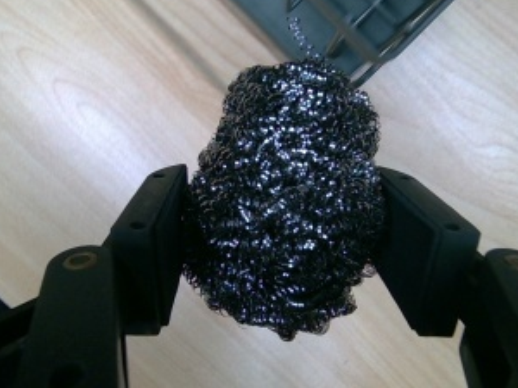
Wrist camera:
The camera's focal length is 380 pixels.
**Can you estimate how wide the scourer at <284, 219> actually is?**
I'd estimate 4.5 centimetres.

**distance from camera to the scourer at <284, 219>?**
It's roughly 7.8 centimetres from the lens.

